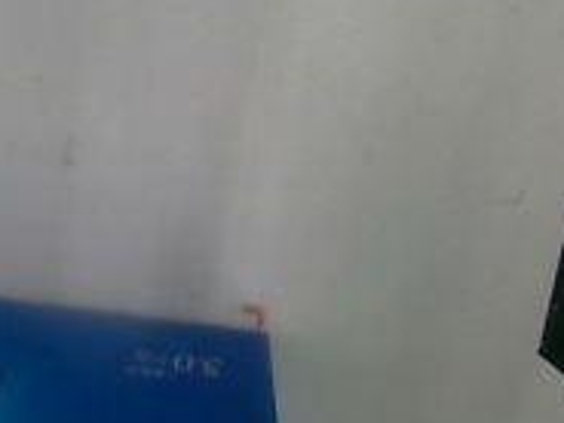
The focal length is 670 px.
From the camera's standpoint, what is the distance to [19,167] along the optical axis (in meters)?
0.233

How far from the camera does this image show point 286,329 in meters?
0.269

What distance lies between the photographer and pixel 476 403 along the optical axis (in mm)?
290

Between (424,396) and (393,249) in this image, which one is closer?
(393,249)

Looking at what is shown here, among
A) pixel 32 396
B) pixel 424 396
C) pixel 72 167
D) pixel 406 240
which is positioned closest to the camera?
pixel 32 396

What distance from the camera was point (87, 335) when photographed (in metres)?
0.239

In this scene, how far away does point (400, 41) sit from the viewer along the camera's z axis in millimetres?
230

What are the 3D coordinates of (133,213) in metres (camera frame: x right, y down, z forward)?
(-0.056, 0.001, 0.244)

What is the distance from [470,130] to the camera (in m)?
0.245

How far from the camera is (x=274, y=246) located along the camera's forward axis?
10.03 inches

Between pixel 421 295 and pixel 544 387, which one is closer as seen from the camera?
pixel 421 295

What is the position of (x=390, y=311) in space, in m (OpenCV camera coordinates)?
(0.040, 0.038, 0.270)

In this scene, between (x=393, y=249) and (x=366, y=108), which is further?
(x=393, y=249)

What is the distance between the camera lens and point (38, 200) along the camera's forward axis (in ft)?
0.783

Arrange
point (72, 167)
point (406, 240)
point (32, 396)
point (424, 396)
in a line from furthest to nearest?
point (424, 396), point (406, 240), point (72, 167), point (32, 396)

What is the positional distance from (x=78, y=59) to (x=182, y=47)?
36mm

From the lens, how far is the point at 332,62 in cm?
23.1

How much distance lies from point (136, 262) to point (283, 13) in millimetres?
106

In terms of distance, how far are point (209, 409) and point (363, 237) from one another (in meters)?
0.086

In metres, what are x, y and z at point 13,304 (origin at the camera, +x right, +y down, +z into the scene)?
(-0.105, 0.037, 0.250)

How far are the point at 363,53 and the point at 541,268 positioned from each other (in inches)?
4.20

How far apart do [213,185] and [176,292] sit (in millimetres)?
47

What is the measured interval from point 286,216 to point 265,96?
46mm
